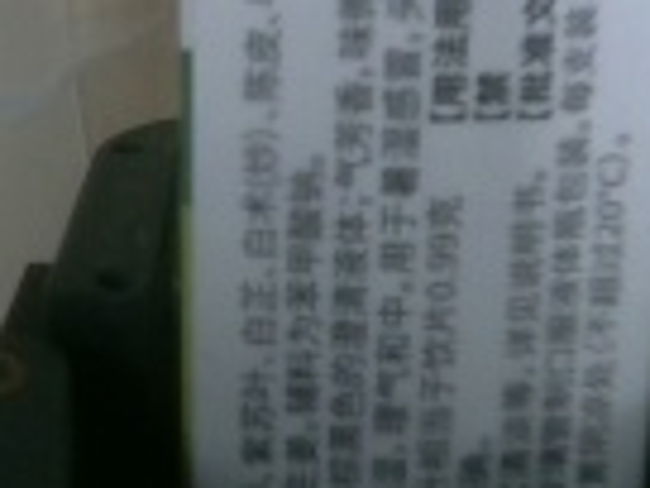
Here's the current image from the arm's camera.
Query: Are the camera and pixel (212,145) separated by more than 0.04 m? Answer yes or no.
Result: Yes.
Query: Please report the distance between the lens and pixel (250,270). Report lengths in m.
Result: ~0.064 m.
Query: For this image, determine the depth of pixel (561,188). Report lengths in m.
Result: ~0.064 m.
Query: what is distance between pixel (561,188) and pixel (461,399)
Report lengths in m.
Result: ~0.015 m.
Query: depth from camera for pixel (537,452)
Report lengths in m.
Result: ~0.069 m.
Query: Estimate the camera's range to pixel (461,380). Report lengths in m.
Result: ~0.067 m.
Query: Pixel (59,346) and pixel (537,452): distance? Report lengths in m.
Result: ~0.034 m.
Query: Q: distance between pixel (212,145) and pixel (461,380)? Report lengths in m.
Result: ~0.021 m.
